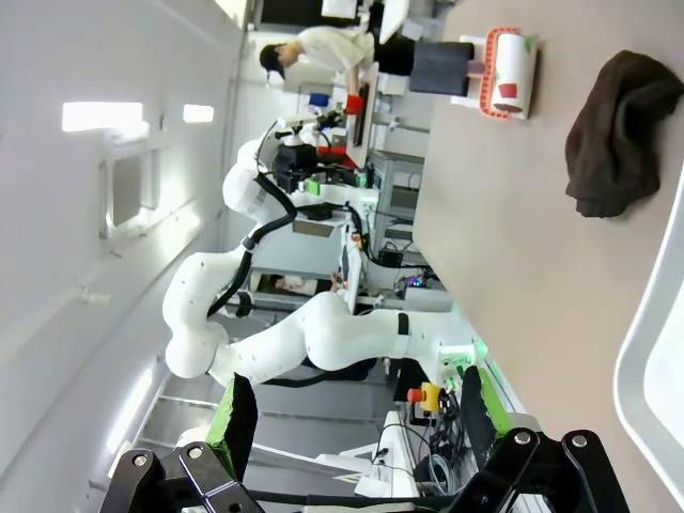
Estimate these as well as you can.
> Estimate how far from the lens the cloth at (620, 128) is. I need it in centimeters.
It's about 23.3 cm away.
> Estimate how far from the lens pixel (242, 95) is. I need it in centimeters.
It's about 520.9 cm away.
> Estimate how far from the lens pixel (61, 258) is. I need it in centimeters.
It's about 191.9 cm away.
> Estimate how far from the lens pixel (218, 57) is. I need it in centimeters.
It's about 417.5 cm away.
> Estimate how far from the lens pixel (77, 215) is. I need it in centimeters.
It's about 205.6 cm away.
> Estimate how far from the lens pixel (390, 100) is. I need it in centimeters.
It's about 474.8 cm away.
